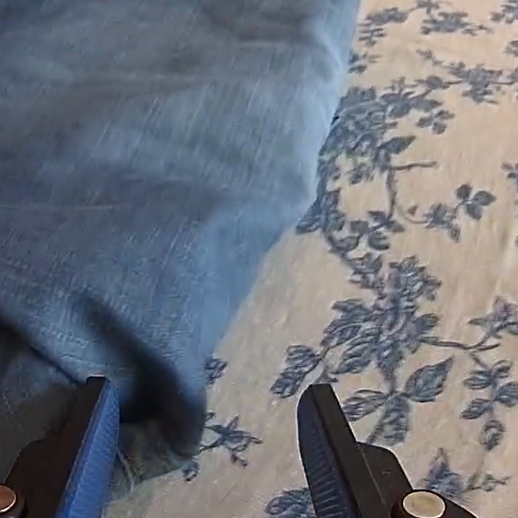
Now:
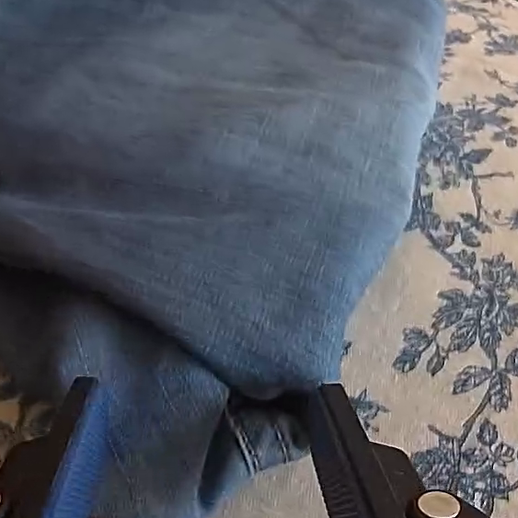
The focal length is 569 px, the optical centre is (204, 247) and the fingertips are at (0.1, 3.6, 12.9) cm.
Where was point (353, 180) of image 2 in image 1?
[241, 171]
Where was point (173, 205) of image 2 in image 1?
[42, 200]
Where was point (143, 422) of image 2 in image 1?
out of view
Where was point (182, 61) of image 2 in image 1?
[76, 53]
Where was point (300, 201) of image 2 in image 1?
[176, 192]
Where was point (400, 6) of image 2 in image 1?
out of view
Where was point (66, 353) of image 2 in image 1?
out of view
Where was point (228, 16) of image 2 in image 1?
[126, 2]
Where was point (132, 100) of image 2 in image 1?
[22, 97]
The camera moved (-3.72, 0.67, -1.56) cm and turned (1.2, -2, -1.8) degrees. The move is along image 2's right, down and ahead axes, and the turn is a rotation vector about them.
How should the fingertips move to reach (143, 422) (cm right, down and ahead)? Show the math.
In image 1: out of view, so can't triangulate
Estimated depth ≈ 15.0 cm
Right of the camera ≈ -1.7 cm
Down from the camera ≈ 4.8 cm
From the fingertips = (right, down, depth) − fingertips = (-1.7, 4.8, 15.0) − (0.1, 3.6, 12.9) = (-1.8, 1.2, 2.1) cm
If I closed now, would that point be between the fingertips? no
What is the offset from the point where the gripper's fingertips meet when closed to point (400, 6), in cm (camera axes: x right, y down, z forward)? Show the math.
In image 1: out of view, so can't triangulate
Estimated depth ≈ 26.7 cm
Right of the camera ≈ 10.3 cm
Down from the camera ≈ -12.6 cm
From the fingertips = (right, down, depth) − fingertips = (10.3, -12.6, 26.7) − (0.1, 3.6, 12.9) = (10.2, -16.2, 13.8) cm
If I closed now, would that point be between the fingertips? no
